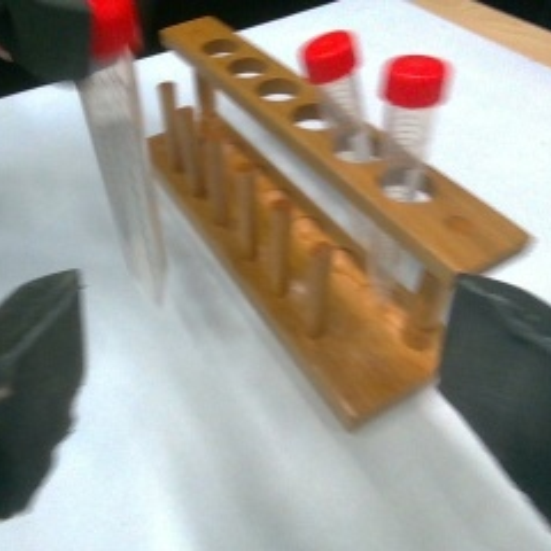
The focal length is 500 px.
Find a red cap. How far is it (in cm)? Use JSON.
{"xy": [414, 76], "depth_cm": 16.2}
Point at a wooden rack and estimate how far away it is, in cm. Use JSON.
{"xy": [361, 336], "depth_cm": 23.4}
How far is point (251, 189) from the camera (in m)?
0.237
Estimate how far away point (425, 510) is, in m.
0.197
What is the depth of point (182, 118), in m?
0.276
